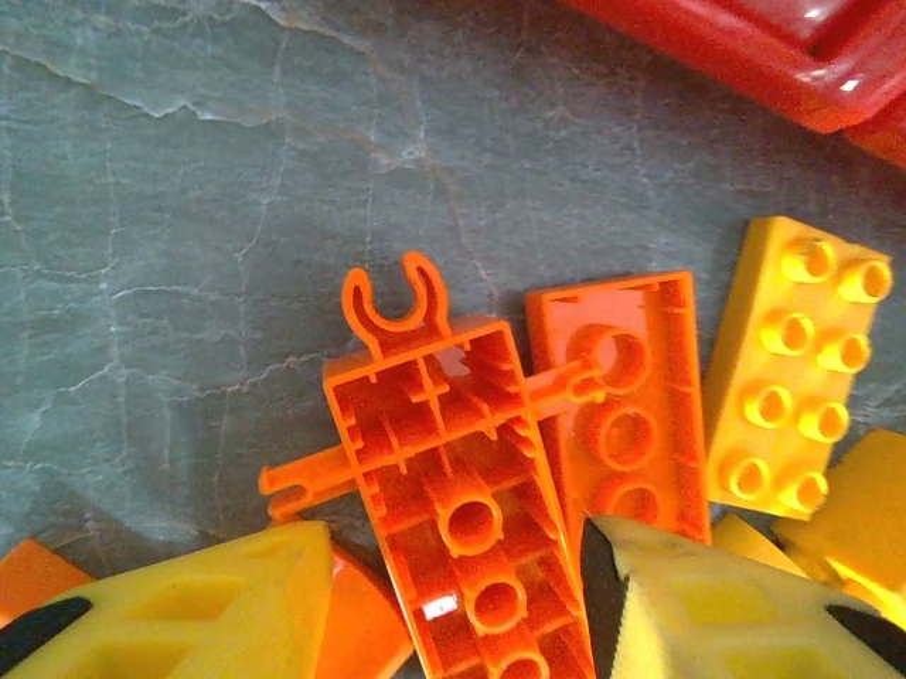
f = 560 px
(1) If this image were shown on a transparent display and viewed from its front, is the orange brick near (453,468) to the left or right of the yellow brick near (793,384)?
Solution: left
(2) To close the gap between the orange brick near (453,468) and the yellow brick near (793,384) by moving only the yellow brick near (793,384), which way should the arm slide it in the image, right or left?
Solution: left
